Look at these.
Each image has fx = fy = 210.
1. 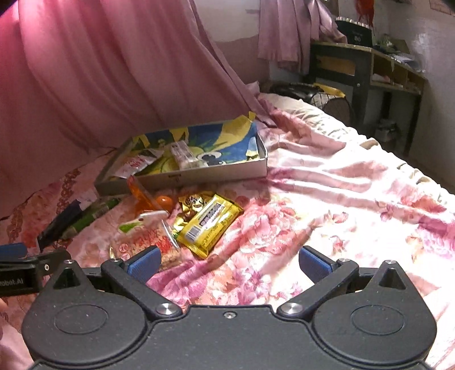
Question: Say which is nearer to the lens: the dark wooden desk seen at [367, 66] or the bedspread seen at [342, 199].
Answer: the bedspread

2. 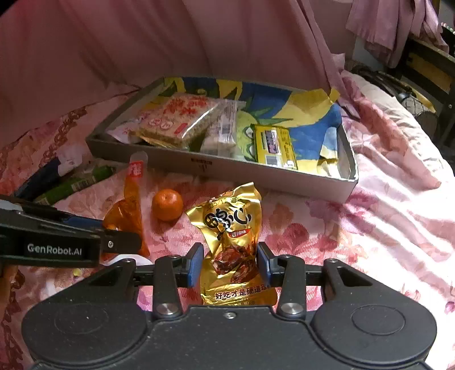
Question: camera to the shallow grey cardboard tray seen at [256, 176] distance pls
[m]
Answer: approx. 0.221 metres

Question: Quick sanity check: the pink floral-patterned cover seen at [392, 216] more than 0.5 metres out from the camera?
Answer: no

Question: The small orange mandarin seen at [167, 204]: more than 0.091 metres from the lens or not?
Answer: yes

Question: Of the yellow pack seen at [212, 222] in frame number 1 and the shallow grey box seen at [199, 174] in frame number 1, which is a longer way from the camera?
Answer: the shallow grey box

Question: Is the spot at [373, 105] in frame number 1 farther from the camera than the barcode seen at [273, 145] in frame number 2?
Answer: yes

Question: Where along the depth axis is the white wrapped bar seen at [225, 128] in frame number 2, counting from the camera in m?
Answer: approx. 0.253 metres

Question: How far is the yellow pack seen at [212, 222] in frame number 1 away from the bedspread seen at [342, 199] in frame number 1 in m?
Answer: approx. 0.235 metres

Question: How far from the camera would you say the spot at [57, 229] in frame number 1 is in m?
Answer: approx. 0.308 metres

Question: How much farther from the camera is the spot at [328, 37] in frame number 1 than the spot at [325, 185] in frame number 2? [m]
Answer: 0.439 metres

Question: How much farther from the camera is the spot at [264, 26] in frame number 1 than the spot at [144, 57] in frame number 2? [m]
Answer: 0.269 metres

